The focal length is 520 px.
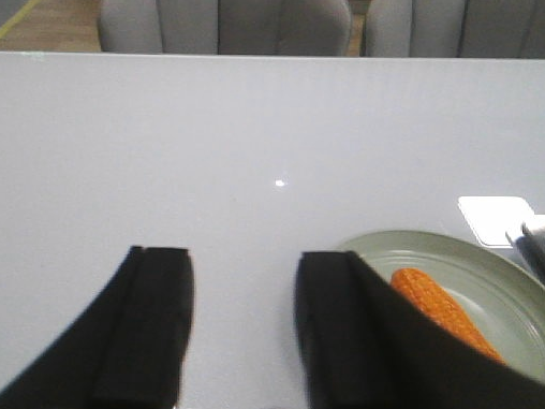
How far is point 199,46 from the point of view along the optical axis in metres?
1.078

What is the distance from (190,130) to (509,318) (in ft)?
1.304

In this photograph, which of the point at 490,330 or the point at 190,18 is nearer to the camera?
the point at 490,330

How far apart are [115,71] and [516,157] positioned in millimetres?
550

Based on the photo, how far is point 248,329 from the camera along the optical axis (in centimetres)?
41.2

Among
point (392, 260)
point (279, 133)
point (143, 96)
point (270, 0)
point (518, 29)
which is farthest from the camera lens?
point (518, 29)

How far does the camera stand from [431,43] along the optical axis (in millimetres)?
1135

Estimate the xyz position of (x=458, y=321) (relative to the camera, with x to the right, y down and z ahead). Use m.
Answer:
(0.127, 0.080, 0.379)

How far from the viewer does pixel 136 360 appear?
0.079 meters

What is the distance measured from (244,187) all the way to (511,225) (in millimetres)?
256

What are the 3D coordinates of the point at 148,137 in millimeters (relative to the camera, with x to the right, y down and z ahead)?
(-149, -79, 620)

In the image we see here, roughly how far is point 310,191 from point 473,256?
0.170 metres

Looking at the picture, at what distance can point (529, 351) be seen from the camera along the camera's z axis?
40.7cm

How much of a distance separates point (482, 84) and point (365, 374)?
797 millimetres

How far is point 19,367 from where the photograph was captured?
0.376 meters

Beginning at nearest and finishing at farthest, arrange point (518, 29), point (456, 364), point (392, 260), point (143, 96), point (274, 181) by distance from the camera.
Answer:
point (456, 364)
point (392, 260)
point (274, 181)
point (143, 96)
point (518, 29)

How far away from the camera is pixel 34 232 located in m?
0.483

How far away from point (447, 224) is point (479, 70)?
16.18 inches

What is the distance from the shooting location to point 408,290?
39.9cm

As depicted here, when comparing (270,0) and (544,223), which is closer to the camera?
(544,223)

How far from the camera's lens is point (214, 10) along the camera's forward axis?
3.491 feet

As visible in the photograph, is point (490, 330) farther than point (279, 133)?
No

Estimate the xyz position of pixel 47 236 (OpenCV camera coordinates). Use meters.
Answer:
(-0.206, 0.029, 0.480)
